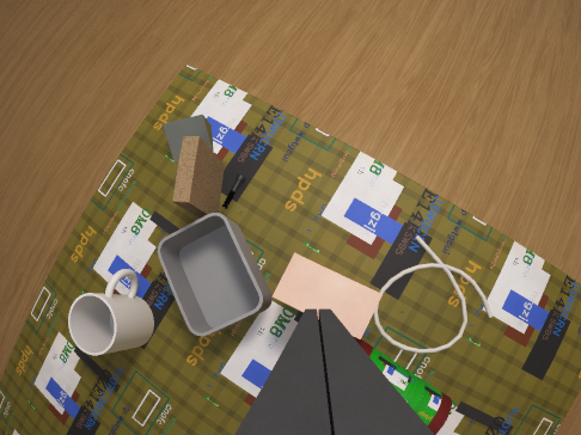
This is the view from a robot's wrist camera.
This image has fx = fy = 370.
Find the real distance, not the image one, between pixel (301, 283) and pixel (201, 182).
around 16.0 cm
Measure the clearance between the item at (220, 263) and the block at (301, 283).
around 1.6 cm
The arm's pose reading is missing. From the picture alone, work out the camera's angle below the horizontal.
around 76 deg
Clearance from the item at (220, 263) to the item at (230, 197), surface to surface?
around 1.6 cm
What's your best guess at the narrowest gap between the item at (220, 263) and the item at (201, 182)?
around 0.7 cm
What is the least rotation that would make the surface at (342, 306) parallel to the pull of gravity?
around 90 deg
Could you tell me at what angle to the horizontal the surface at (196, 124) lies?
around 40 deg
